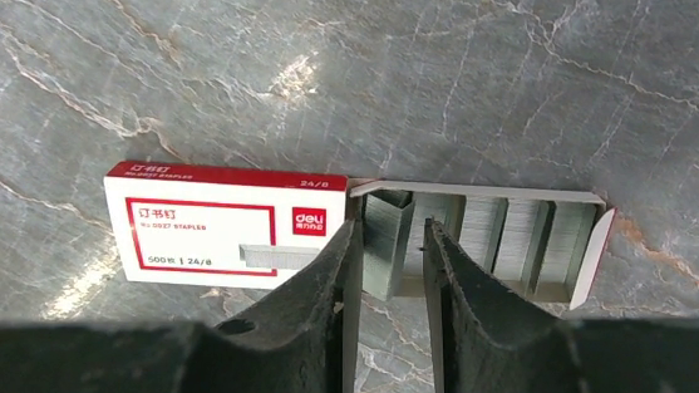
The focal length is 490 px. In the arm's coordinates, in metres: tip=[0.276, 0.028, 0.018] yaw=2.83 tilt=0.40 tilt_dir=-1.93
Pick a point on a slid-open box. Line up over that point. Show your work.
Slid-open box: pixel (205, 226)
Going straight down, the gripper lands at: (391, 226)
Gap right in the picture ≈ -0.056 m
Gap up in the picture ≈ 0.003 m
Picture right, in the arm's axes = (cos(yaw), sin(yaw)) = (cos(2.83), sin(2.83)) = (-0.952, 0.307)
Picture up, in the arm's axes = (-sin(yaw), cos(yaw)) = (-0.307, -0.952)
Move = gap right * picture right + gap up * picture up = -0.056 * (-0.952, 0.307) + 0.003 * (-0.307, -0.952) = (0.052, -0.020) m
Goal = tip + move = (0.276, 0.028) + (0.052, -0.020) = (0.328, 0.008) m
Length of the move = sqrt(0.052^2 + (-0.020)^2) = 0.056 m
Lined up to begin with (within 0.02 m)? 0.056 >= 0.02, so no
